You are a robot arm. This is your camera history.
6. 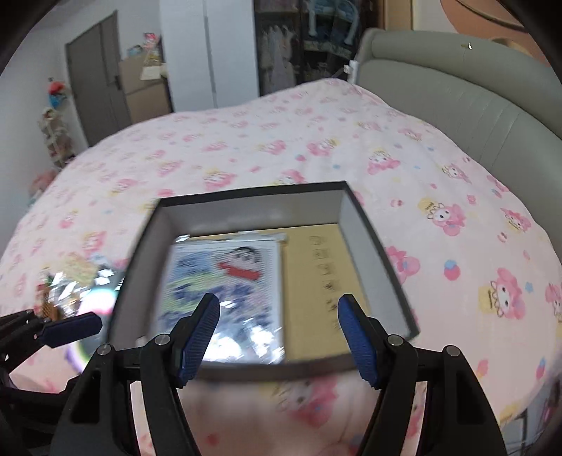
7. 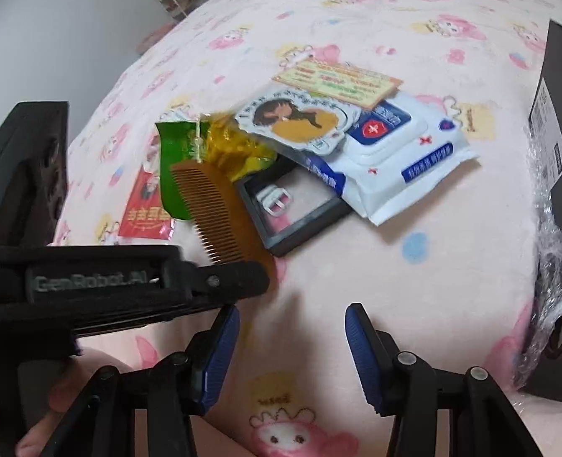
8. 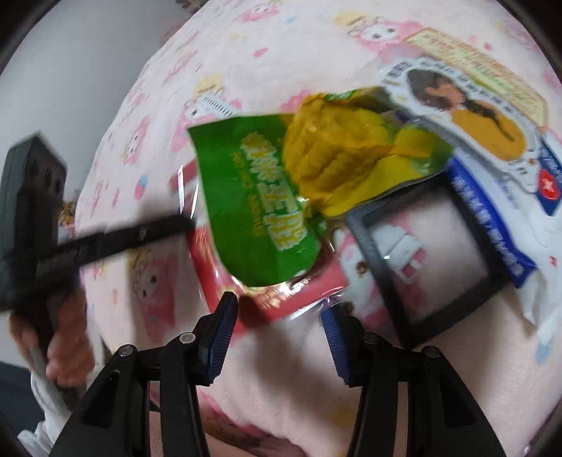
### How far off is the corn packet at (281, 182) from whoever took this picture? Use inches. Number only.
4.5

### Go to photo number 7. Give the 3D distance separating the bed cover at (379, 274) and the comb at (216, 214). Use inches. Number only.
4.1

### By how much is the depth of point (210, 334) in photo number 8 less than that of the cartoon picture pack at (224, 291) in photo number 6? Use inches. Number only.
6.9

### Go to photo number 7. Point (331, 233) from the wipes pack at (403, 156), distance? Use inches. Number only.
2.6

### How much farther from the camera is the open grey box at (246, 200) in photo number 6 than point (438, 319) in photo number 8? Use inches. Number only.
9.0

